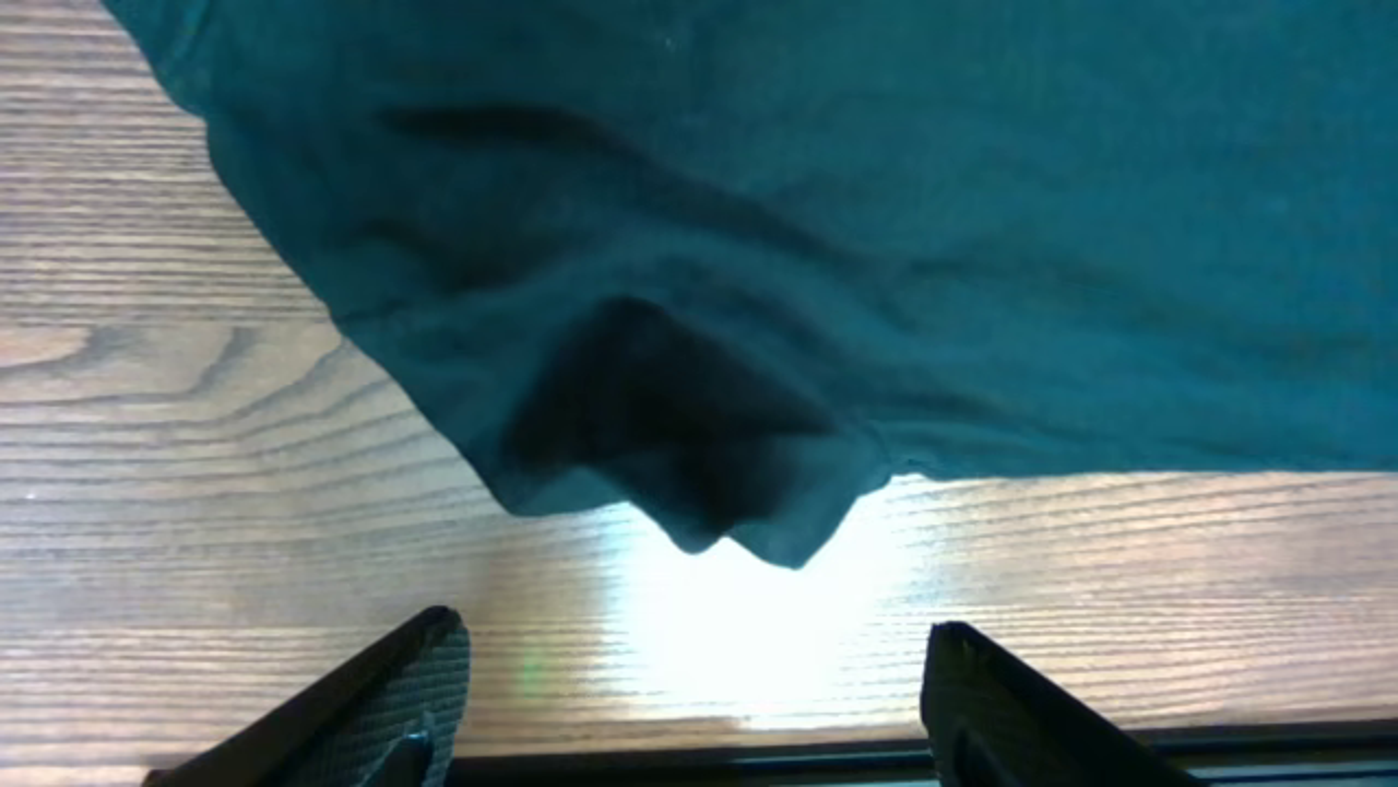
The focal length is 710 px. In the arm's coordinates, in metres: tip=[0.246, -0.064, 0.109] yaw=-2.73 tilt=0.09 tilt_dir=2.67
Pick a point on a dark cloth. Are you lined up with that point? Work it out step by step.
Dark cloth: pixel (750, 252)
Where the gripper would land: (676, 305)
Error right in the picture ≈ 0.020 m
Error up in the picture ≈ 0.015 m
Picture right, in the arm's axes = (cos(yaw), sin(yaw)) = (cos(-2.73), sin(-2.73)) = (-0.916, -0.400)
Picture up, in the arm's axes = (-sin(yaw), cos(yaw)) = (0.400, -0.916)
Move = error right × picture right + error up × picture up = 0.020 × (-0.916, -0.400) + 0.015 × (0.400, -0.916) = (-0.012, -0.022) m
New position = tip + move = (0.246, -0.064) + (-0.012, -0.022) = (0.234, -0.086) m
Length of the move = √((-0.012)² + (-0.022)²) = 0.025 m
Lined up (within 0.02 m)? 0.025 ≥ 0.02, so no
